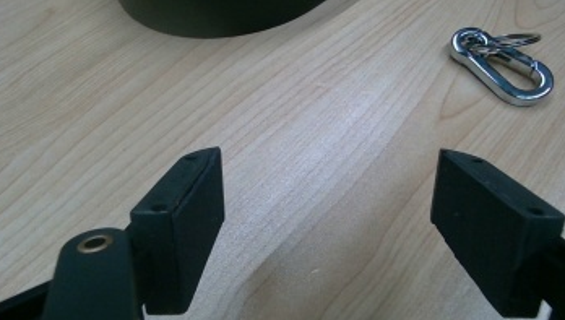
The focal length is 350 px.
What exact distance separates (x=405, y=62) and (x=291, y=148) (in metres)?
0.07

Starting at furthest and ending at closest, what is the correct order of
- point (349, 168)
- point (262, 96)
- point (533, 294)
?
1. point (262, 96)
2. point (349, 168)
3. point (533, 294)

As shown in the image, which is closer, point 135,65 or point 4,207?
point 4,207

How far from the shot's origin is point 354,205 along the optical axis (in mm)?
132

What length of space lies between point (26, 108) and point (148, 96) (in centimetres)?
6.1

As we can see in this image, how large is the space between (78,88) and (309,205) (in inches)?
5.22

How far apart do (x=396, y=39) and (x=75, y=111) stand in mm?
162

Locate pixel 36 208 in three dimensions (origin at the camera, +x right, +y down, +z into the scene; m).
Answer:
(-0.099, 0.020, 0.146)

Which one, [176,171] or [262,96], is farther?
[262,96]

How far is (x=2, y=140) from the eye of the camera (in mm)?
167

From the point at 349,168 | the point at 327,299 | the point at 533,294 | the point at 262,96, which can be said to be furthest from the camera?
the point at 262,96

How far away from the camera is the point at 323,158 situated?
0.14 m

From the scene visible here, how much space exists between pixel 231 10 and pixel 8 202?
0.426ft

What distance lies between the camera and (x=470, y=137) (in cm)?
14.2

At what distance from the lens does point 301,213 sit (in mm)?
132

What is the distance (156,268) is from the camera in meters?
0.07

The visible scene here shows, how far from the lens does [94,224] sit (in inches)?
5.48

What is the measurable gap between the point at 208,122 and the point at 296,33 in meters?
0.07

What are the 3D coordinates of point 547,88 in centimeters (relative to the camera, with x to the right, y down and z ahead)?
(11.2, -3.0, 14.3)

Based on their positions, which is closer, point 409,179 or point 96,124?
point 409,179

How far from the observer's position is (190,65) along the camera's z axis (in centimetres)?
18.0

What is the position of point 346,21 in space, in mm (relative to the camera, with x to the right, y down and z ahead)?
(34, -74, 186)

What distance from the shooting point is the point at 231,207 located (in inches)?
5.39
